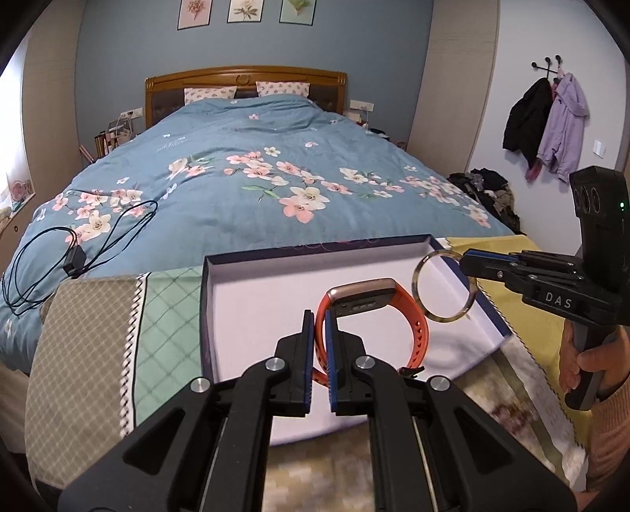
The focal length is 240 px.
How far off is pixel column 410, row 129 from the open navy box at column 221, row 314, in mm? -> ~2785 millimeters
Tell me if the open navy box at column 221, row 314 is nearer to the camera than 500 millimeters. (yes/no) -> Yes
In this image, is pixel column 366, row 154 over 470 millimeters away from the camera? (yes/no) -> Yes
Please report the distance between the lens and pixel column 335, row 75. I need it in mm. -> ~1749 millimeters
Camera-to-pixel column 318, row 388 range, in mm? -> ~176 millimeters
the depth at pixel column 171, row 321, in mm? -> ~200 millimeters
